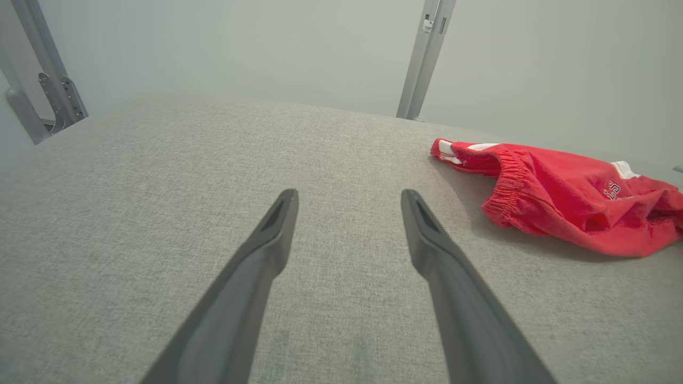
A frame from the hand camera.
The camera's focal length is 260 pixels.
(1) The point at (407, 52) and the garment located at (566, 198): which of them is farther from the lens?
Solution: the point at (407, 52)
(2) Compute the norm of the vector from the garment located at (566, 198) to the point at (241, 138).
Solution: 33.9 centimeters
(3) Could you figure out which of the point at (515, 103) and the point at (604, 185) is farther away?
Solution: the point at (515, 103)
(4) Find the distance between the point at (241, 138) and the camera.
Solution: 31.1 centimeters
(5) What's the camera's distance to the point at (276, 58)?
Solution: 68.6 centimeters
(6) Okay, how far behind the point at (305, 148) does the point at (343, 120) sit?
Solution: 8.8 centimeters
